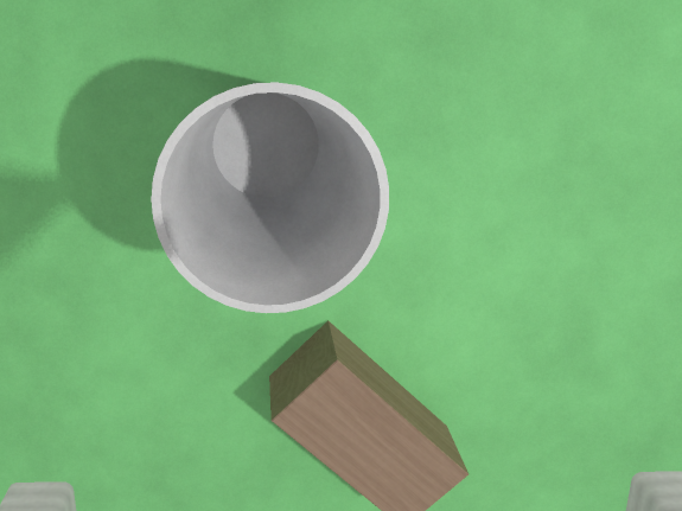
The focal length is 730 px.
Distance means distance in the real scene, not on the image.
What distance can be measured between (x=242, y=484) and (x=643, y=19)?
300 mm

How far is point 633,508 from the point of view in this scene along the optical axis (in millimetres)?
97

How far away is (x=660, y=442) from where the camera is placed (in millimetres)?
414

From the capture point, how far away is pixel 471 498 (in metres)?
0.413

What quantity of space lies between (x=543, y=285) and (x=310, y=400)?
132 mm

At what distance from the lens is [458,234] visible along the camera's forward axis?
0.361 metres

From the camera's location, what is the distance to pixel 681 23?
0.340m

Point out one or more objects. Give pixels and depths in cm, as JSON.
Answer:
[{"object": "block", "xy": [364, 426], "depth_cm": 34.0}, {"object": "cup", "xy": [271, 197], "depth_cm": 34.0}]

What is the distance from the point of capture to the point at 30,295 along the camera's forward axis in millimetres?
346

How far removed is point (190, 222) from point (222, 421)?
0.152 meters

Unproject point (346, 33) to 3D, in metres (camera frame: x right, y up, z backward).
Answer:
(0.002, 0.097, -0.324)

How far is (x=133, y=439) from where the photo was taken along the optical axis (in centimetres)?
37.8

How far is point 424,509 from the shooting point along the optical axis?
359 mm

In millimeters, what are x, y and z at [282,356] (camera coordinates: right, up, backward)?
(-30, -51, -372)

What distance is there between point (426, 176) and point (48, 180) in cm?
17.6
